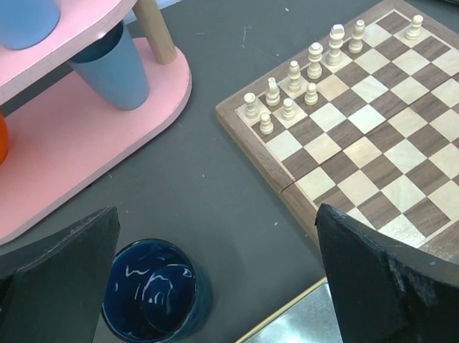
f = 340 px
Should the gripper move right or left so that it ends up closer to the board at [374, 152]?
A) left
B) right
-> B)
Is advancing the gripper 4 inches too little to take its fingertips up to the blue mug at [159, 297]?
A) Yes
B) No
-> B)
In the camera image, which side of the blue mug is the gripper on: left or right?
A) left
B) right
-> B)
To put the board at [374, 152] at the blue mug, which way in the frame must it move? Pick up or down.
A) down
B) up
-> A)
